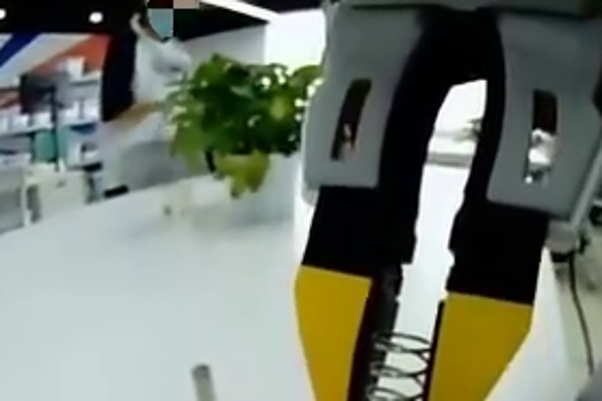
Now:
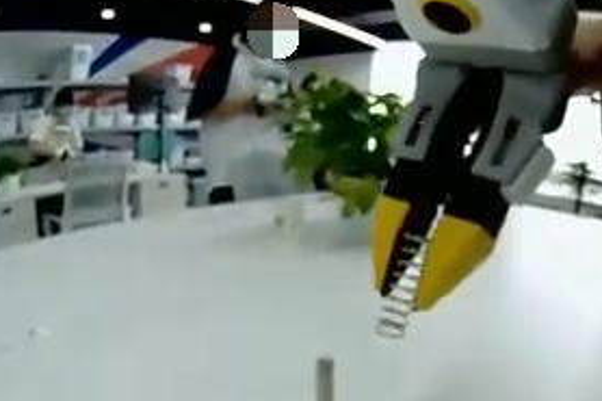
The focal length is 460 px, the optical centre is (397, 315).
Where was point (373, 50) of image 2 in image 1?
[265, 24]
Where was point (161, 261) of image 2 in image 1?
[51, 268]
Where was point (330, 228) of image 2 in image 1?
[220, 212]
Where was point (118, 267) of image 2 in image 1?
[9, 281]
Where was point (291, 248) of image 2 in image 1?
[183, 238]
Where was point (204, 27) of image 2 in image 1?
[95, 16]
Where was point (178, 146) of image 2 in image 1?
[75, 142]
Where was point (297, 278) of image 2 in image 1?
[188, 268]
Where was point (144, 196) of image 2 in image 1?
[42, 198]
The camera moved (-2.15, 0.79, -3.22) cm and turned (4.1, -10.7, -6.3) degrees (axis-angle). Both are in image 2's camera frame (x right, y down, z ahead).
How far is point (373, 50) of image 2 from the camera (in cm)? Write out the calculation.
Match in image 1: (265, 24)
Lens distortion: too large to triangulate
Depth ≈ 496.7 cm
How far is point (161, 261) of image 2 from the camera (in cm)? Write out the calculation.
Match in image 1: (51, 268)
Lens distortion: too large to triangulate
Depth ≈ 69.6 cm
